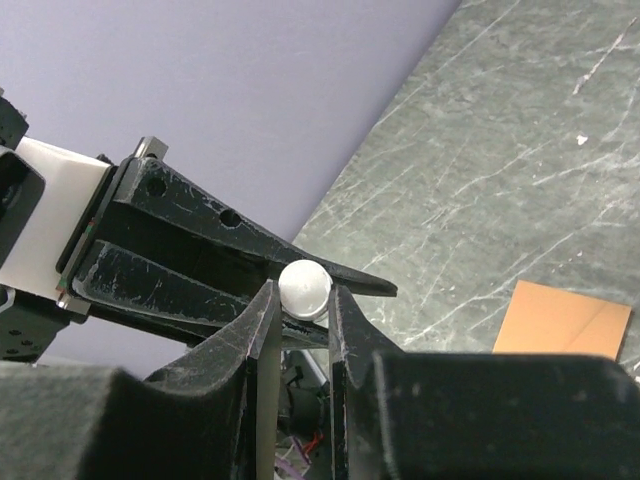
pixel (207, 144) distance from pixel (175, 41) (cm) = 14.5
Euclidean pixel (636, 269)–pixel (378, 66) (cm) = 49.0
pixel (207, 144) z-depth (cm) = 64.9
distance from camera to pixel (636, 269) (cm) = 40.2
range pixel (502, 302) to pixel (620, 243) (cm) = 12.9
nearer the camera, pixel (620, 243) or pixel (479, 67) = pixel (620, 243)
pixel (378, 66) observed depth (cm) = 71.7
pixel (175, 41) z-depth (cm) = 56.3
